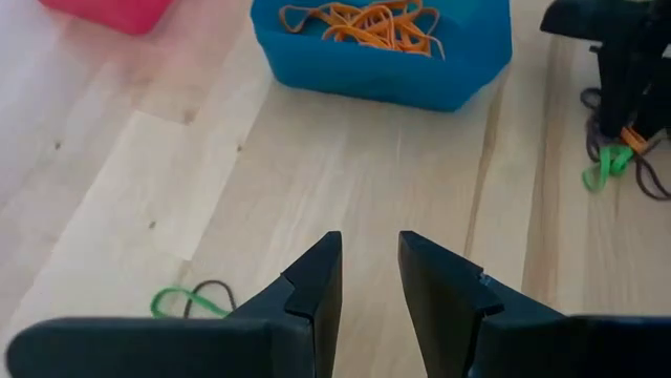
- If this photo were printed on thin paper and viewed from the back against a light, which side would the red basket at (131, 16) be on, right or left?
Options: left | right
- right
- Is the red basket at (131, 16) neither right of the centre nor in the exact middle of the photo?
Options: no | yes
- yes
